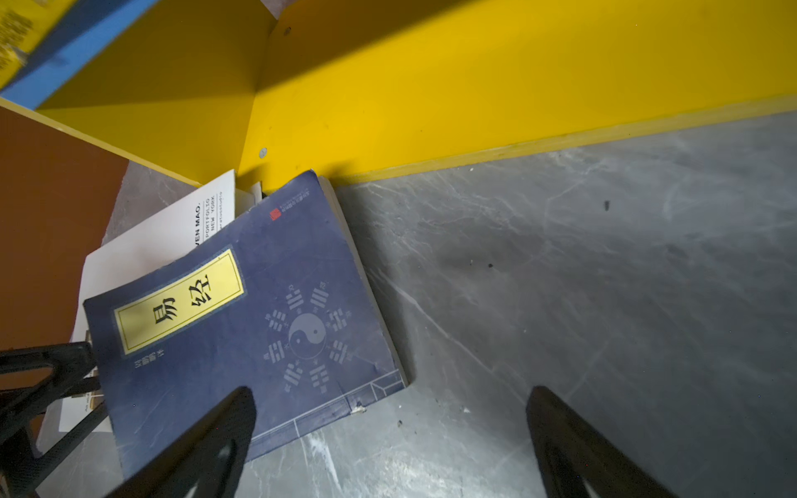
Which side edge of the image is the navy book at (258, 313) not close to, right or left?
right

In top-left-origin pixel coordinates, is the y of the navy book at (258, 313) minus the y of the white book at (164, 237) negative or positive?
positive

